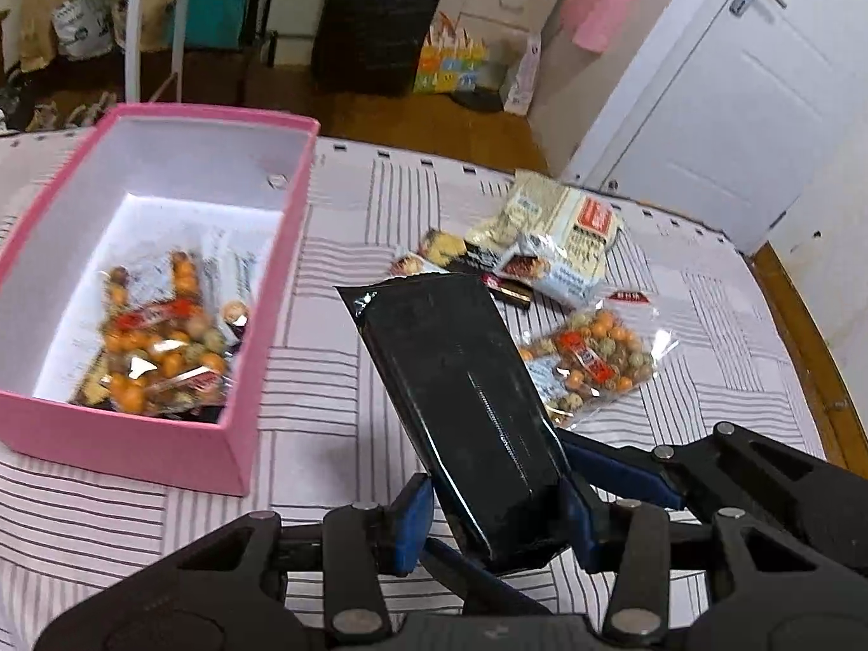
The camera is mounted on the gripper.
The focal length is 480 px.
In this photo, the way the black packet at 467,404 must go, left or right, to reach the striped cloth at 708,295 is right.
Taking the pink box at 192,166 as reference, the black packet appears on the right side in the photo.
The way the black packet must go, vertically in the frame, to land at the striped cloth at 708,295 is up.
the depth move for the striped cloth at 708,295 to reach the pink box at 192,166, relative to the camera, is closer
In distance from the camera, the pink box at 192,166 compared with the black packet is farther.
